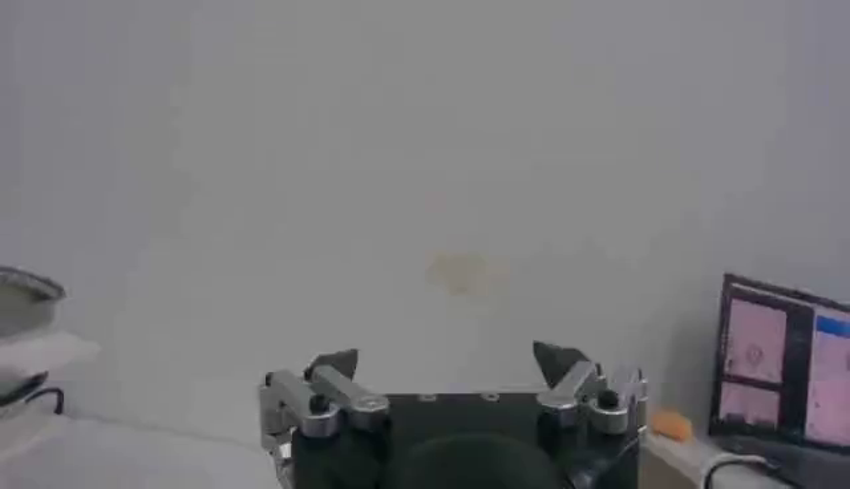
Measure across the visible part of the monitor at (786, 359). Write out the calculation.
Physical span: about 23.8 cm
Edge pixels: (779, 439), (793, 291)
Span in the image = sqrt((793 - 779)^2 + (439 - 291)^2) = 149 px
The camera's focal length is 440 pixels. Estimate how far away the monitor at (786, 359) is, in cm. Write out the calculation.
Distance = focal length * physical span / span in the image = 440 * 23.8 / 149 = 70.3 cm
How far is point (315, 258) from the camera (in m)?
0.653
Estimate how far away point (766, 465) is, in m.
0.531
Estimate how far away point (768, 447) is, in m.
0.653
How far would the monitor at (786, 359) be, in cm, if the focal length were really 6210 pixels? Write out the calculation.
Distance = focal length * physical span / span in the image = 6210 * 23.8 / 149 = 991.9 cm
